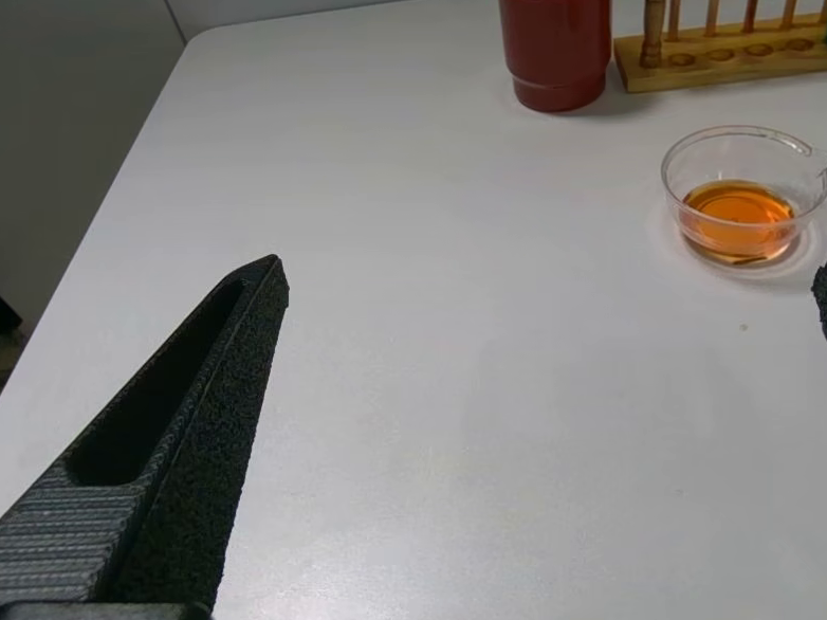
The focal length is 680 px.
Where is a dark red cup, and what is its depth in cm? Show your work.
Location: (555, 29)
Opposite edges: (502, 30), (610, 30)
Span in pixels = 610 - 502 = 108 px
Actual span ≈ 7.5 cm
Distance = focal length * actual span / span in pixels = 680 * 7.5 / 108 = 47.2 cm
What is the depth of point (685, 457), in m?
0.304
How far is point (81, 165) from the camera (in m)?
0.808
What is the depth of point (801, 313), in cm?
35.0
